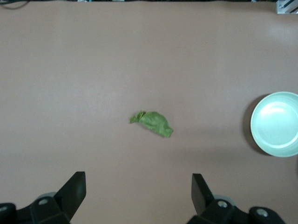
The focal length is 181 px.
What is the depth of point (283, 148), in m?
0.560
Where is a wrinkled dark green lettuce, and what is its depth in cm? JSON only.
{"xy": [153, 123], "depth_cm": 55.4}
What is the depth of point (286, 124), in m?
0.565
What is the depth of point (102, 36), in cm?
57.1
